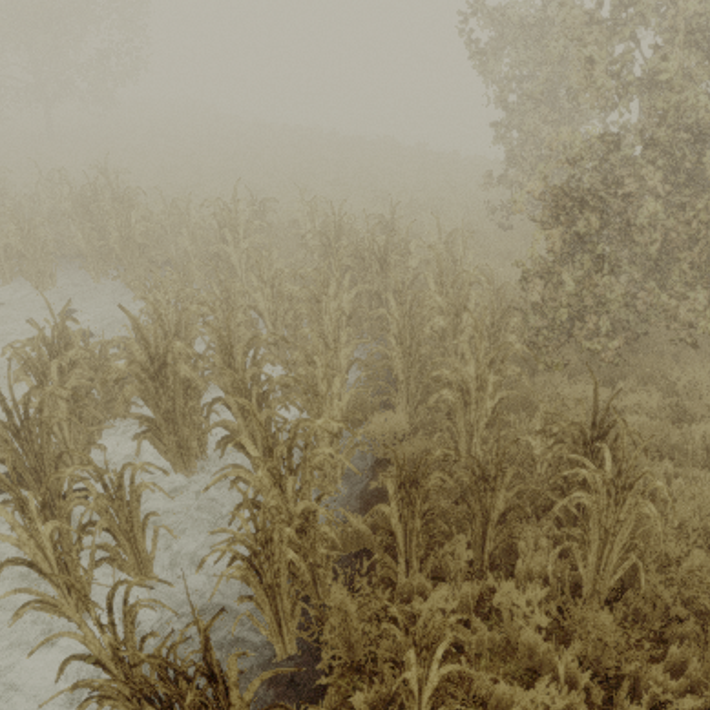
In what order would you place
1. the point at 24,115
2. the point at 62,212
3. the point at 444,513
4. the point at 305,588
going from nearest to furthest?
the point at 305,588 < the point at 444,513 < the point at 62,212 < the point at 24,115

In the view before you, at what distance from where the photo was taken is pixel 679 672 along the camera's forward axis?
13.9 ft

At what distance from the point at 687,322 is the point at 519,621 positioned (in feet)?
15.4

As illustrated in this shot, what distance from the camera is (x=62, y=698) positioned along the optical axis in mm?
4578

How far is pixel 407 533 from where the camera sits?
4.77 meters

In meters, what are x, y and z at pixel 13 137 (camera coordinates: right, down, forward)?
(-16.01, -10.21, 28.28)

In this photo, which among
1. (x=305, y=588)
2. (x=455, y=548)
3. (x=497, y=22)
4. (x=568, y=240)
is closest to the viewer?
(x=305, y=588)

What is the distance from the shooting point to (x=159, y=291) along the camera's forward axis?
9066mm

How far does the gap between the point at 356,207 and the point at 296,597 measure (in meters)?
12.8

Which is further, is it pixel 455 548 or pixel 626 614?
pixel 455 548

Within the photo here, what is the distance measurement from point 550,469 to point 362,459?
7.13 ft

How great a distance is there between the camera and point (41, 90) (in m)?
27.4

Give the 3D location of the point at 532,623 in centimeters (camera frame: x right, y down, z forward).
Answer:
(134, 203, 433)

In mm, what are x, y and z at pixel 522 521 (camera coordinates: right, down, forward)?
(1613, 1588, 5494)

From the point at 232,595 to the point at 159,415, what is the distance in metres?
2.09

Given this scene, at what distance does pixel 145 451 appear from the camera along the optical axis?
7.36 metres

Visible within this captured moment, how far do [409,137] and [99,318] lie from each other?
995 inches

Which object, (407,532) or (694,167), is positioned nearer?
(407,532)

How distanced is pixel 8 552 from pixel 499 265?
9679mm

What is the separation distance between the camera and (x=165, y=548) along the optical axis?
19.4 ft

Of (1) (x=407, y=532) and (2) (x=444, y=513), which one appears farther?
(2) (x=444, y=513)

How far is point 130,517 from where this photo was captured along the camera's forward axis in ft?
16.7
